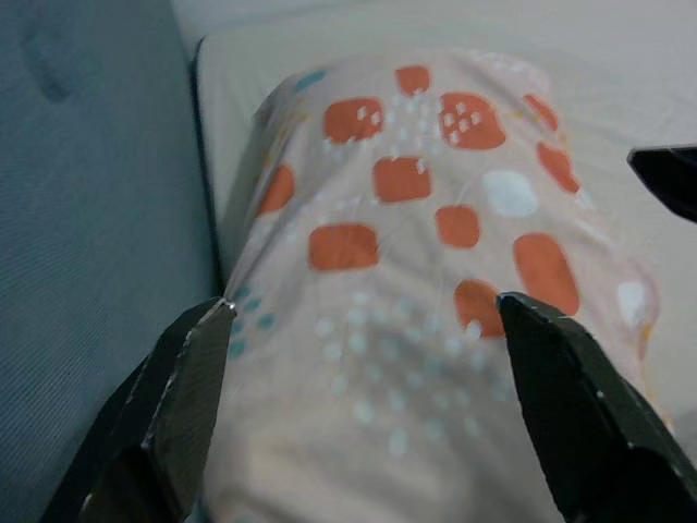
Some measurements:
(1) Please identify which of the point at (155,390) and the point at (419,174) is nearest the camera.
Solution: point at (155,390)
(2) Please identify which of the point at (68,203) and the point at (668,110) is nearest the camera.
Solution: point at (68,203)
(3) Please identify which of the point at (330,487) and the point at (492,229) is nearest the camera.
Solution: point at (330,487)
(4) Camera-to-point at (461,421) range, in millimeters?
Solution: 279
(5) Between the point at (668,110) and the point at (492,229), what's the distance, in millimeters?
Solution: 489
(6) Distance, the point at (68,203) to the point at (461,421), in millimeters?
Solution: 241
